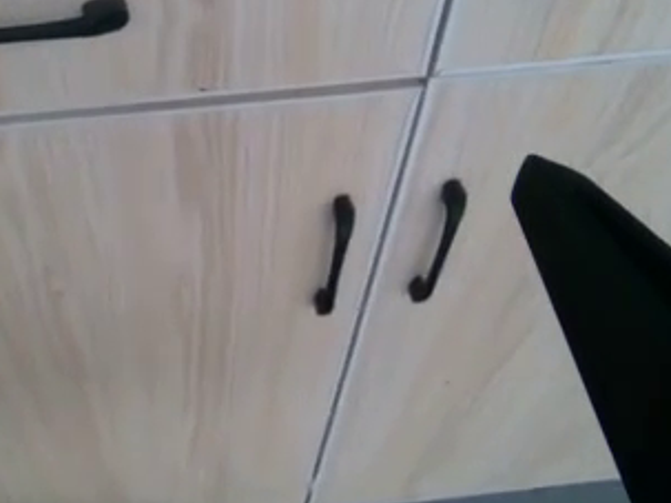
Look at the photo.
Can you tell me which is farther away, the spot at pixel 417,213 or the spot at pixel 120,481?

The spot at pixel 120,481.

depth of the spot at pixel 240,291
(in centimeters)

57.8 cm.

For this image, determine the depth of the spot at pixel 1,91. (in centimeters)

33.6 cm.

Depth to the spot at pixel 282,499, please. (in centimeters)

100.8 cm.

